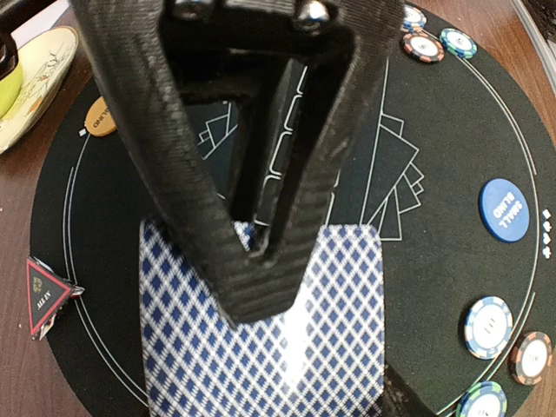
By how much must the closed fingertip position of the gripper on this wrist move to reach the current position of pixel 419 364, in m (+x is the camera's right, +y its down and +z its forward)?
(0.081, 0.038, 0.060)

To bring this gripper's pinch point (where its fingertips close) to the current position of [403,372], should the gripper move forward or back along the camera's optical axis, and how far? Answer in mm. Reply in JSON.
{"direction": "forward", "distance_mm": 59}

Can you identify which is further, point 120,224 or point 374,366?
point 120,224

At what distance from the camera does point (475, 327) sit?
151 mm

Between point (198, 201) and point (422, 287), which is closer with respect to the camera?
point (198, 201)

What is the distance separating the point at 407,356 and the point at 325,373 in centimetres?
12.2

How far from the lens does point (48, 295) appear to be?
0.531 ft

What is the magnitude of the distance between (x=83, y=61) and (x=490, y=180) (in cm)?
42.2

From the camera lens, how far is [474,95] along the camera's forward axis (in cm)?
20.9

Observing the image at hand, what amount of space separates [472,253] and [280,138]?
0.508ft

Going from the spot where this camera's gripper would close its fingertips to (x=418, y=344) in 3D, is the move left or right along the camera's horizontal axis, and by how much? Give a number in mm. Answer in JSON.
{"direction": "right", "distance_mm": 81}

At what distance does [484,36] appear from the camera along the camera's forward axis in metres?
0.24

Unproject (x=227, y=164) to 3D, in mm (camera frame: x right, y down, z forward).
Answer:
(-40, -36, 195)

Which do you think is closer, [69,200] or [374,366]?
[374,366]

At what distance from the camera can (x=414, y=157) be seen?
0.631 feet

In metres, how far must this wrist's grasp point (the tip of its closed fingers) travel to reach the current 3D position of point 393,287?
0.10

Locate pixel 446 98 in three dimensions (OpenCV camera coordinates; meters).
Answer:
(0.135, -0.100, 0.208)

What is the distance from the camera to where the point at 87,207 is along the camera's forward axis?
0.19 m

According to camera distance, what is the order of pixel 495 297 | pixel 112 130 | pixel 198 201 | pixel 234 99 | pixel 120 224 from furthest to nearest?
1. pixel 112 130
2. pixel 120 224
3. pixel 495 297
4. pixel 234 99
5. pixel 198 201

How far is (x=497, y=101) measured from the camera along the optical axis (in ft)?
0.68

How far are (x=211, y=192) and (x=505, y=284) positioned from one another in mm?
208

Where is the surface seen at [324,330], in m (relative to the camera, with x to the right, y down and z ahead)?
(0.009, 0.026, 0.065)

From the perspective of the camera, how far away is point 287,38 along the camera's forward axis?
0.05 metres

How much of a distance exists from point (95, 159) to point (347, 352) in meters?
0.23

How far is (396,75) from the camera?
215 mm

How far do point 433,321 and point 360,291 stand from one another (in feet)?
0.41

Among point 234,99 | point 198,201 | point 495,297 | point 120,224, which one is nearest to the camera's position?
point 198,201
